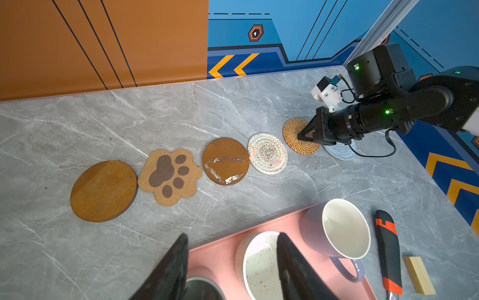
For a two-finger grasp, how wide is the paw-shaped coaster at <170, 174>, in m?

Roughly 0.120 m.

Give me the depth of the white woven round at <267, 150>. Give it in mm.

Roughly 421 mm.

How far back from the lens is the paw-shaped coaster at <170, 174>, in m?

Roughly 0.356 m.

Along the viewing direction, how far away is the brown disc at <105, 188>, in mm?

Roughly 320 mm.

